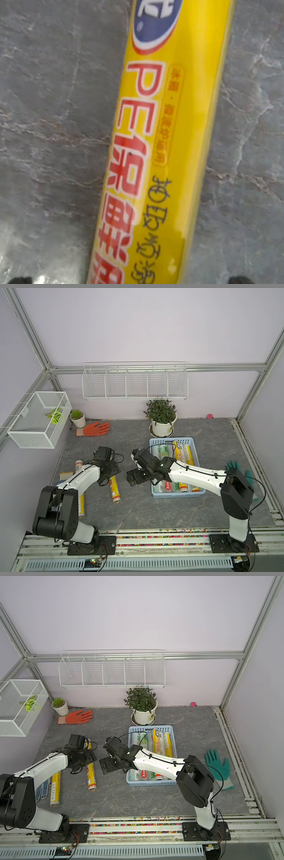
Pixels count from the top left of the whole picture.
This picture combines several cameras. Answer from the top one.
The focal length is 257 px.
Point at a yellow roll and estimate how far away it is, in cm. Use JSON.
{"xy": [167, 141], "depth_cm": 9.0}
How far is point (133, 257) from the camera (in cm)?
9.1
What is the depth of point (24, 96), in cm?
11.8
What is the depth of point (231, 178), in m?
0.139
